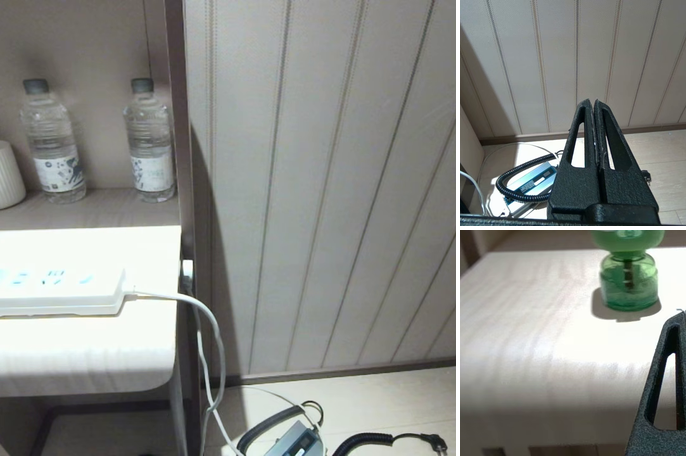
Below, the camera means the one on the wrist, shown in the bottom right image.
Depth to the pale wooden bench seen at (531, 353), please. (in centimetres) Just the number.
24.9
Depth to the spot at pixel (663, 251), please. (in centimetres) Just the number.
36.7
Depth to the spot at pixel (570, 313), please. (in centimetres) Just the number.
27.8
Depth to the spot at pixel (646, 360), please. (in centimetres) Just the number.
22.4
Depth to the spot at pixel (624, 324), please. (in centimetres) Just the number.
25.4
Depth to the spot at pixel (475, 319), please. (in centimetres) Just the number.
29.0
